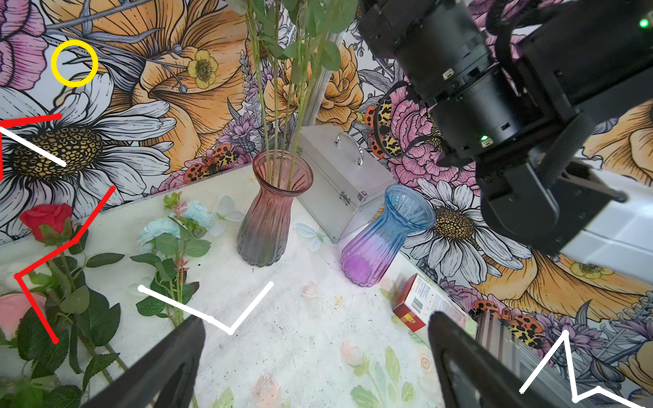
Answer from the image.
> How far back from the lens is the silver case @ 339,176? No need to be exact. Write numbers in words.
Twenty-one inches.
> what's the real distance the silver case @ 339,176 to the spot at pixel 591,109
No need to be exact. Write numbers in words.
Sixteen inches.
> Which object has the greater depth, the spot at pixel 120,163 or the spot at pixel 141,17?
The spot at pixel 120,163.
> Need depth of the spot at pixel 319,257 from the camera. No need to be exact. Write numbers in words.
Twenty-two inches.
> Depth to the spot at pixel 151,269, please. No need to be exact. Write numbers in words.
Sixteen inches.
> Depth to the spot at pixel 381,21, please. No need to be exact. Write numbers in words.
Seven inches.
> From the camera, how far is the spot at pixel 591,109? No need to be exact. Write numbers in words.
Six inches.
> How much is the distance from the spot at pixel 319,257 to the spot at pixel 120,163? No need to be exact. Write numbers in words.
Seventeen inches.
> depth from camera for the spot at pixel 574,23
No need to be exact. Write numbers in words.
Five inches.
